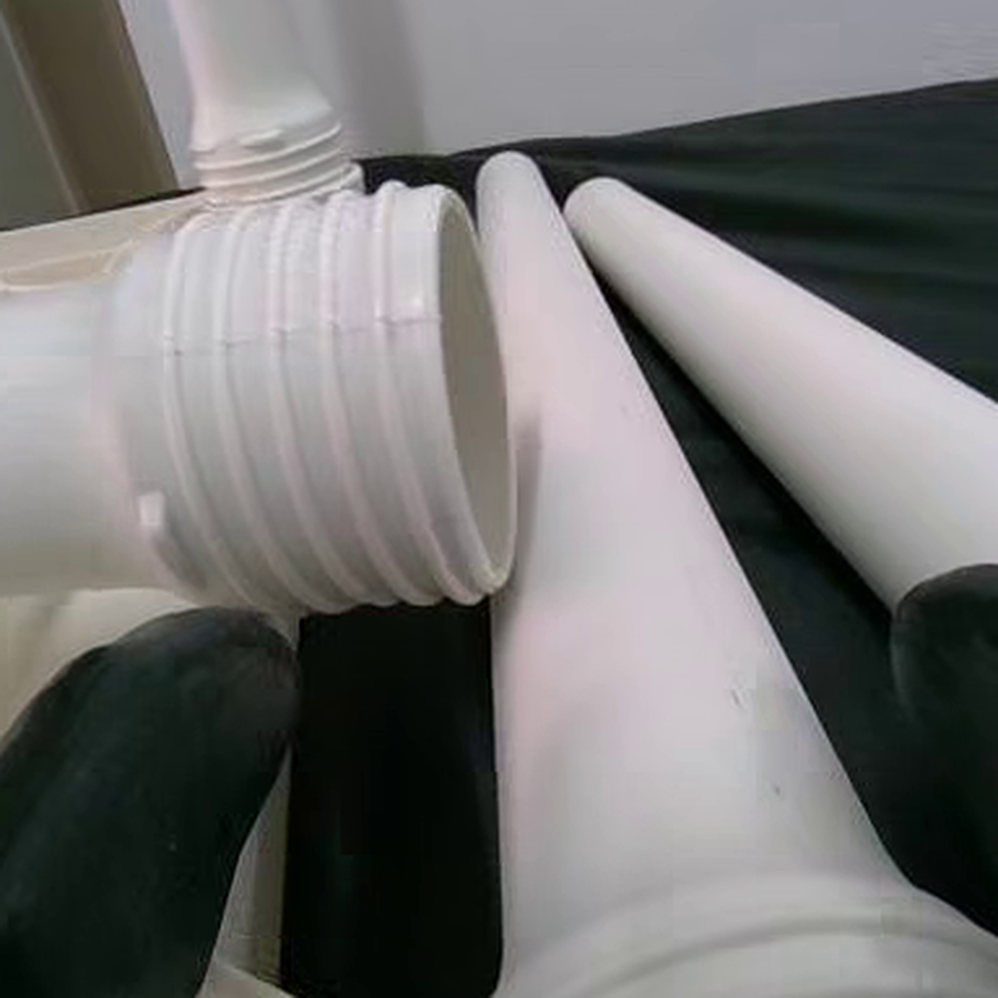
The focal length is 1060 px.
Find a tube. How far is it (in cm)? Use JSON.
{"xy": [926, 479], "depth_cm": 15.5}
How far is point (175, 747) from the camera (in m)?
0.075
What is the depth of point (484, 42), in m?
0.511
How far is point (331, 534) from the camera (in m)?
0.099
